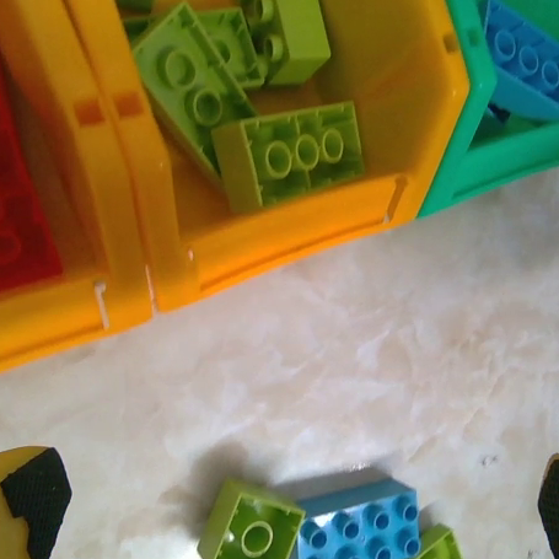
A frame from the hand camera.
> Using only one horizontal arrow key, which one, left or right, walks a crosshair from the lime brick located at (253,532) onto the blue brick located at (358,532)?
right
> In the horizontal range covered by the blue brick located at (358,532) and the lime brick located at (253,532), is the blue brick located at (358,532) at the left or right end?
right
